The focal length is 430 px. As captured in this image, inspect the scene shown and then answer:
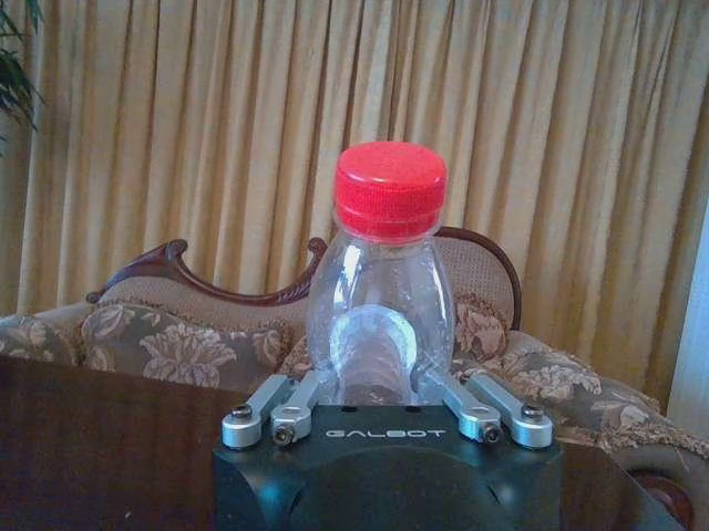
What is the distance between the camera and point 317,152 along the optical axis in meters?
2.194

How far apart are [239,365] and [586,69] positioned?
210.9 centimetres

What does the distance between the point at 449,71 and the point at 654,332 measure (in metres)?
1.666

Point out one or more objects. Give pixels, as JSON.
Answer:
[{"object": "red cap", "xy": [390, 189]}, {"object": "clear bottle", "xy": [380, 298]}]

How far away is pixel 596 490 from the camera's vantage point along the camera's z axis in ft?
1.349

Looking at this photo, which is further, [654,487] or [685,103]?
[685,103]

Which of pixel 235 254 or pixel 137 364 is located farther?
pixel 235 254

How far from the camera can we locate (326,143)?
215.9cm

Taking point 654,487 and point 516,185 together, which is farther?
point 516,185

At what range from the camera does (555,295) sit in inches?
86.08

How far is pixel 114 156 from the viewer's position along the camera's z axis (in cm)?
225.2

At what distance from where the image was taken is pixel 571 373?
3.697ft

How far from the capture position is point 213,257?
7.471 feet

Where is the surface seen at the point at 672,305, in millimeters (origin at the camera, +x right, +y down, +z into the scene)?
(1611, 186, 2141)

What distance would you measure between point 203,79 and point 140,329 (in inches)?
54.47

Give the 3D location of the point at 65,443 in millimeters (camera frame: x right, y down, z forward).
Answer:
(-249, 153, 376)

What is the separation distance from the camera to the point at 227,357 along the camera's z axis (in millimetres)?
1461

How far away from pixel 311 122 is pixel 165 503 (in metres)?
2.059
